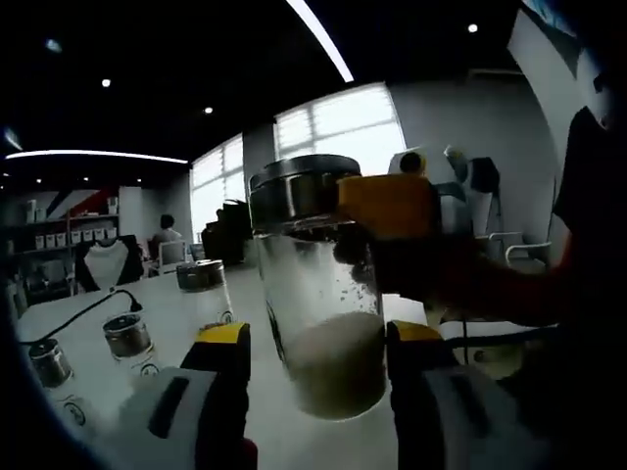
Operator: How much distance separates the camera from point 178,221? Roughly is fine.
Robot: 153 inches
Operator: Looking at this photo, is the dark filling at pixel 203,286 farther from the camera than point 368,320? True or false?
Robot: true
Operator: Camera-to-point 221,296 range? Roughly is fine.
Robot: 7 inches
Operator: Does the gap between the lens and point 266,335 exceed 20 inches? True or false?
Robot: false
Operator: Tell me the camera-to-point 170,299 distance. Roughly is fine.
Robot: 18 inches
